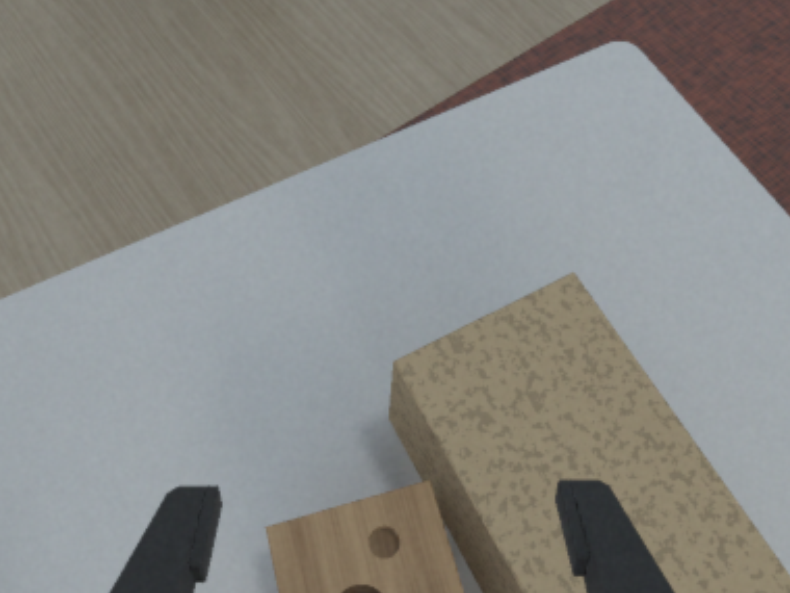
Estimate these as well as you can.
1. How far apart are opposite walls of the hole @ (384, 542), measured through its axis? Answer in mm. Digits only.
10
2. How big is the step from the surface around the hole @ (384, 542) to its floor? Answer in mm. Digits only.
6
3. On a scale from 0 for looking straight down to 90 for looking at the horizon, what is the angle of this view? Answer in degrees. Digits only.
25
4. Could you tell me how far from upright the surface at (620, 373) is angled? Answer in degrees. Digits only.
90
